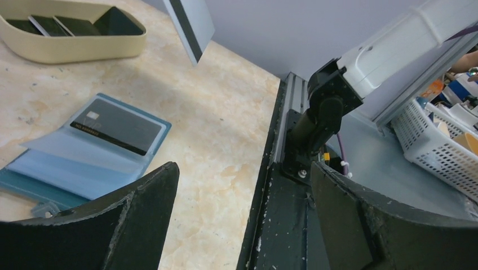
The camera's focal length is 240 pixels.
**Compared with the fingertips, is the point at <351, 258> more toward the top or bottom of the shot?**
bottom

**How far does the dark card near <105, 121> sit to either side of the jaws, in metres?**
left: 0.162 m

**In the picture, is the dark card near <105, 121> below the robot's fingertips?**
no

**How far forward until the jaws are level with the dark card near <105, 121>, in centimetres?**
11.4 cm

